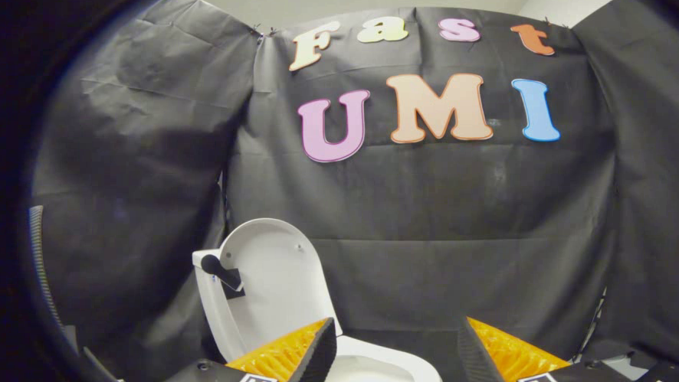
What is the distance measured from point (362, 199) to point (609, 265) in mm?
947

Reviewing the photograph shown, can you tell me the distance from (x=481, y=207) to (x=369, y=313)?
553 mm

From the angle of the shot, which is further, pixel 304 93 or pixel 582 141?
pixel 304 93

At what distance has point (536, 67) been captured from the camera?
61.6cm

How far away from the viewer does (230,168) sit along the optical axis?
1024 millimetres

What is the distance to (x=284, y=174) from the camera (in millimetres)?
960

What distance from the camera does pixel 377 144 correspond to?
81.1 centimetres

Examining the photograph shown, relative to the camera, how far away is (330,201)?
870 millimetres

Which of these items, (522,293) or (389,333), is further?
(389,333)

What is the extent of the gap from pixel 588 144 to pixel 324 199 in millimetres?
982

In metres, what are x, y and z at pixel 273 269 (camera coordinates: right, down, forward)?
(-0.181, 0.225, 0.614)

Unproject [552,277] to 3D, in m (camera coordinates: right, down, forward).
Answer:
(0.670, 0.303, 0.540)

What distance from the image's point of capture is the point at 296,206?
92.3 cm

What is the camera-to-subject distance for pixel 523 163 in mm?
624

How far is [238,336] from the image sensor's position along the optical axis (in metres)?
0.43

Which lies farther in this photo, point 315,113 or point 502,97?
point 315,113

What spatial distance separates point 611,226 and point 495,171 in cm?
51.7

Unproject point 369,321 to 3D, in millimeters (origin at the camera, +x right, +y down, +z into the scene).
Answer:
(79, 509, 751)

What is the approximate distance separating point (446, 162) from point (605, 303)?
33.14 inches

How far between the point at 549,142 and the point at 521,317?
693mm

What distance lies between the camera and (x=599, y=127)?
0.51m
